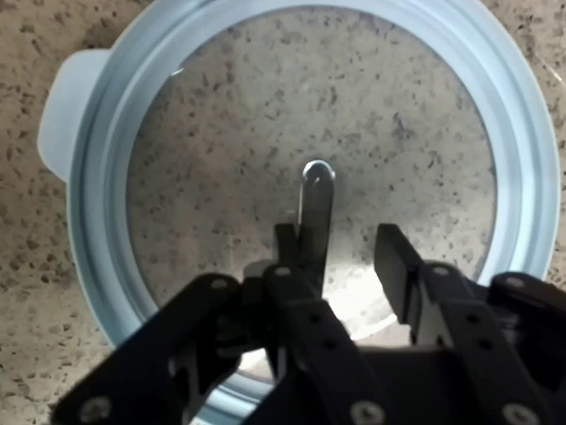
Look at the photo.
From where the picture was taken, the spoon seen at (316,207) is about 17.5 cm away.
From where the picture was taken, pixel (401,119) is about 18.0 cm away.
From where the picture was taken, pixel (202,165) is about 16.5 cm away.
From where the picture was taken, pixel (207,125) is about 16.4 cm away.
From where the picture was taken, pixel (20,273) is about 15.6 cm away.
From where the picture was taken, pixel (88,38) is about 15.4 cm away.
From where the picture was taken, pixel (286,42) is about 16.7 cm away.
The photo places pixel (110,154) at a depth of 15.4 cm.
